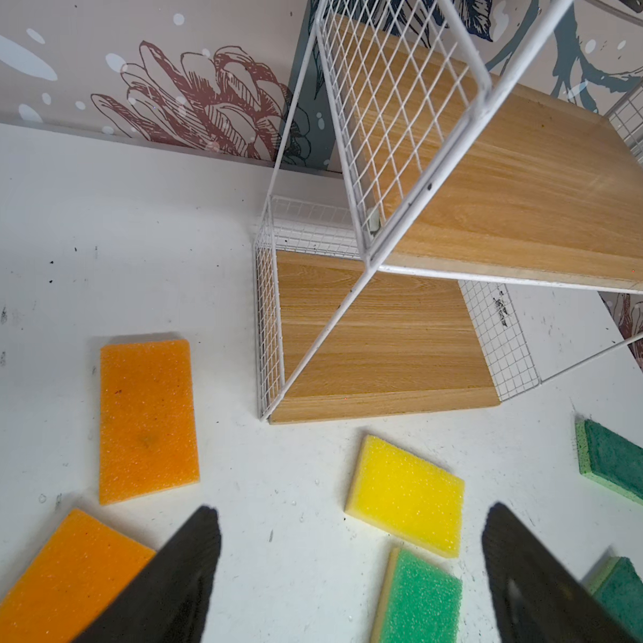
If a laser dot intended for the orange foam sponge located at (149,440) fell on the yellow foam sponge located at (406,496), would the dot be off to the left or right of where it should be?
right

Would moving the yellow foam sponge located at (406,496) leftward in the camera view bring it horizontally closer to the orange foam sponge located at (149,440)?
yes

